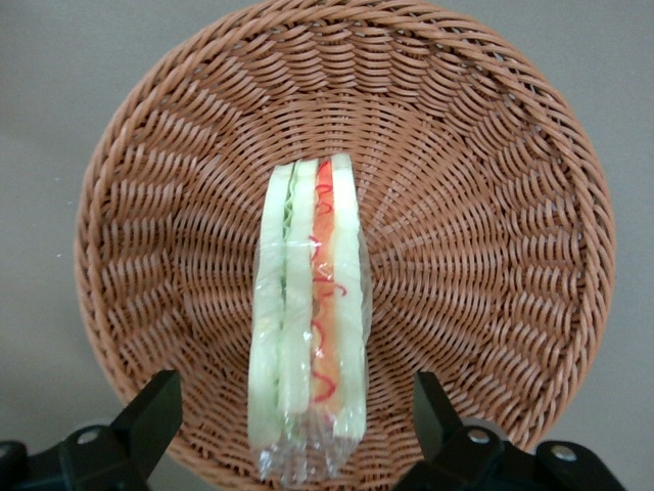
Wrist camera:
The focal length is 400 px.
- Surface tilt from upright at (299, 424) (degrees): 77
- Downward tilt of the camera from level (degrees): 81
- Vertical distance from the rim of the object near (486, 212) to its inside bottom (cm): 4.5
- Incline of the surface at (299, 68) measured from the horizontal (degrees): 63
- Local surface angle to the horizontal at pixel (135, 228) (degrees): 61
